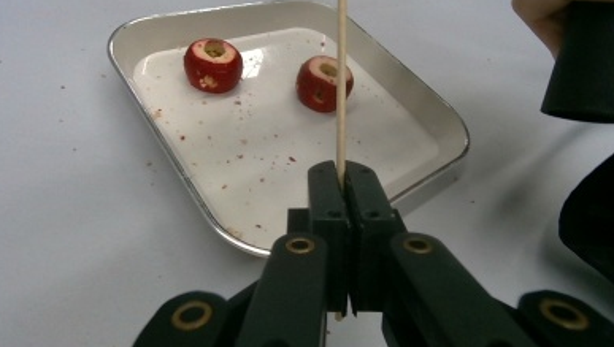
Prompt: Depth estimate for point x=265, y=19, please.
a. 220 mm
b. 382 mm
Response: a.

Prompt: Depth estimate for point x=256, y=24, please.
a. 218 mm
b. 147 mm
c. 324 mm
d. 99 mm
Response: a.

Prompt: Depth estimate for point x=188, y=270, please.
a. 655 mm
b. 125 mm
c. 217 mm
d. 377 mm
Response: b.

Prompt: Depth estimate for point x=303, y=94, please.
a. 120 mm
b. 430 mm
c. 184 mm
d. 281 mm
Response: c.

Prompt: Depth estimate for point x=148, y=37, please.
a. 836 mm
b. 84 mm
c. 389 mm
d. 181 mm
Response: d.

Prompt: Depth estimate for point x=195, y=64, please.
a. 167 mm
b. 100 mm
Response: a.

